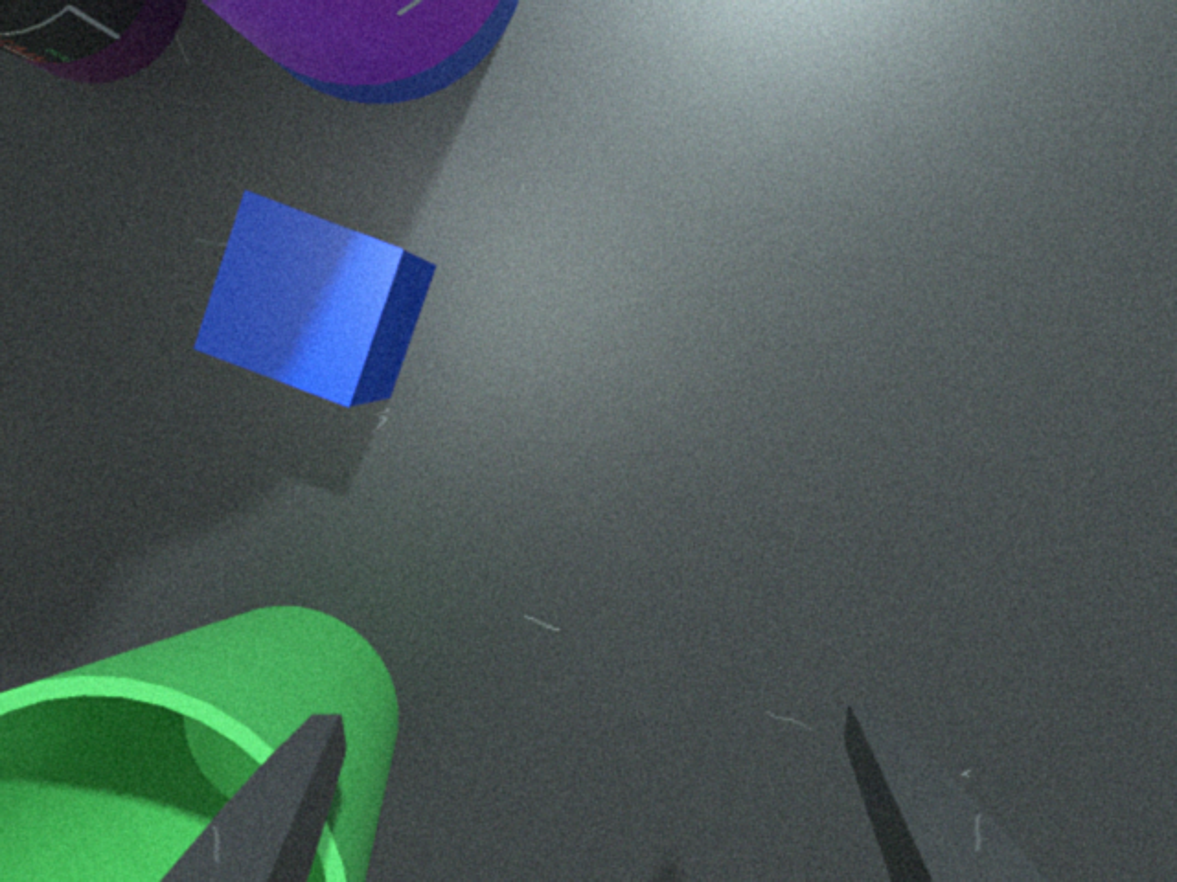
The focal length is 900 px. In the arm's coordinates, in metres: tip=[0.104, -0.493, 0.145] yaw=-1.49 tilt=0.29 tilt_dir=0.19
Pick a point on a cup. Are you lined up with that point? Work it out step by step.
Cup: at (175, 770)
Going straight down, the gripper lands at: (605, 570)
Gap right in the image ≈ -0.101 m
Gap up in the image ≈ -0.045 m
Image right, in the arm's axes = (cos(yaw), sin(yaw)) = (cos(-1.49), sin(-1.49)) = (0.081, -0.997)
Image up, in the arm's axes = (-sin(yaw), cos(yaw)) = (0.997, 0.081)
Move = gap right × image right + gap up × image up = -0.101 × (0.081, -0.997) + (-0.045) × (0.997, 0.081) = (-0.053, 0.097) m
Goal = tip + move = (0.104, -0.493) + (-0.053, 0.097) = (0.051, -0.396) m
Length of the move = √((-0.053)² + 0.097²) = 0.111 m
Lined up (within 0.02 m)? 0.111 ≥ 0.02, so no
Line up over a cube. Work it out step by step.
Cube: at (313, 304)
Going straight down, the gripper lands at: (605, 570)
Gap right in the image ≈ -0.056 m
Gap up in the image ≈ 0.061 m
Image right, in the arm's axes = (cos(yaw), sin(yaw)) = (cos(-1.49), sin(-1.49)) = (0.081, -0.997)
Image up, in the arm's axes = (-sin(yaw), cos(yaw)) = (0.997, 0.081)
Move = gap right × image right + gap up × image up = -0.056 × (0.081, -0.997) + 0.061 × (0.997, 0.081) = (0.056, 0.061) m
Goal = tip + move = (0.104, -0.493) + (0.056, 0.061) = (0.160, -0.432) m
Length of the move = √(0.056² + 0.061²) = 0.083 m
Already lined up (within 0.02 m)? 0.083 ≥ 0.02, so no
